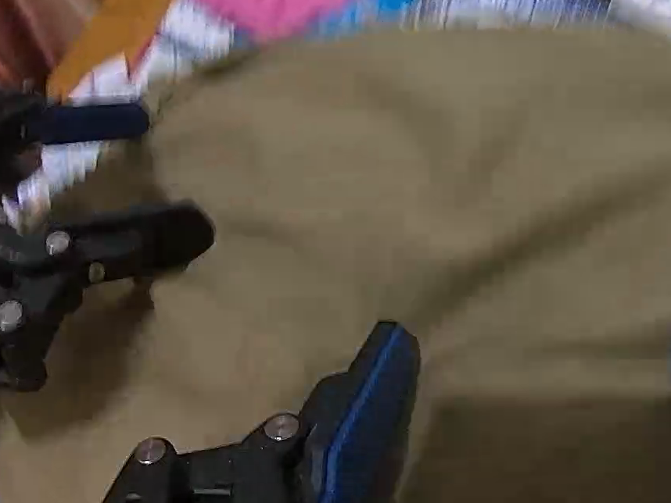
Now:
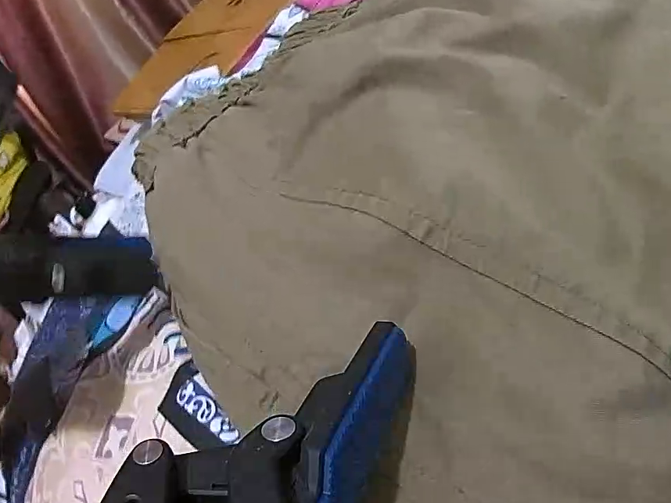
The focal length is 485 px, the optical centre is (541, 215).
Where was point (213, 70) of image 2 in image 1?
[121, 66]
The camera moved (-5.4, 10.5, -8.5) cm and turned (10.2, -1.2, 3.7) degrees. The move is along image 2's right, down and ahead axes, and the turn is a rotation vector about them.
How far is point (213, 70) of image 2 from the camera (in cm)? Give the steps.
In image 1: (121, 66)
Lens distortion: too large to triangulate
Depth ≈ 45.8 cm
